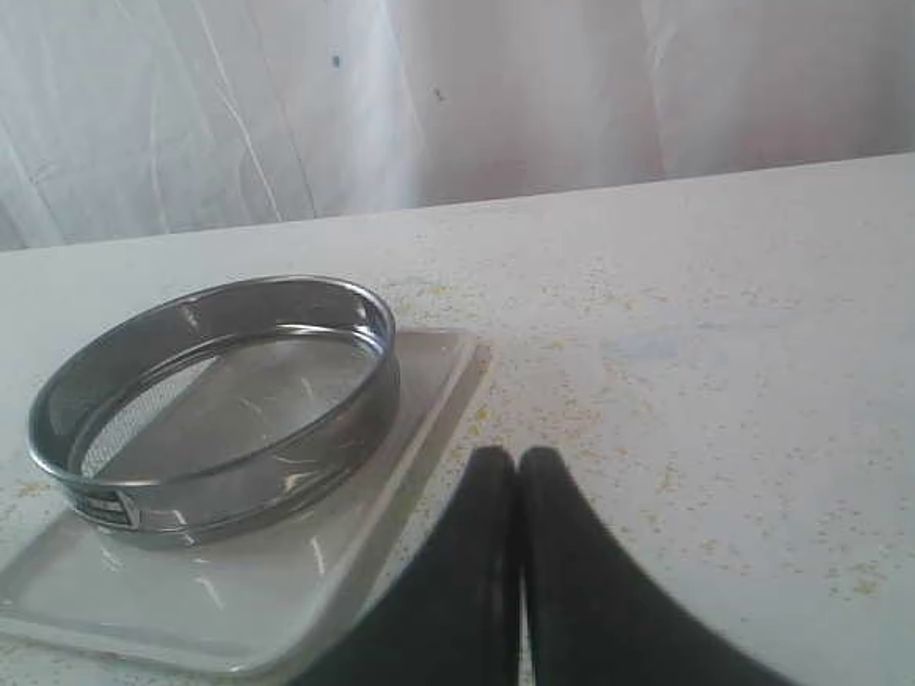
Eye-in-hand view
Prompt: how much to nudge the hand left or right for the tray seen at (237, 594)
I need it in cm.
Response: left by 12 centimeters

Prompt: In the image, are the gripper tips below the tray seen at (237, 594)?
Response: no

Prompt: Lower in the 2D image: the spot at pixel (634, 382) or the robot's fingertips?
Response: the robot's fingertips

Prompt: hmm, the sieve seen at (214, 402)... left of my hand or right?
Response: left

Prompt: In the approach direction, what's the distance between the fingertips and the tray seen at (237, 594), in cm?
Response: about 19 centimeters

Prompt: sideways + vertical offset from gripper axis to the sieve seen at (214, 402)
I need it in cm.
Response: left by 18 centimeters / down by 16 centimeters

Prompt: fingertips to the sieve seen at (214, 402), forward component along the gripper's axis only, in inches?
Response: about 14 inches

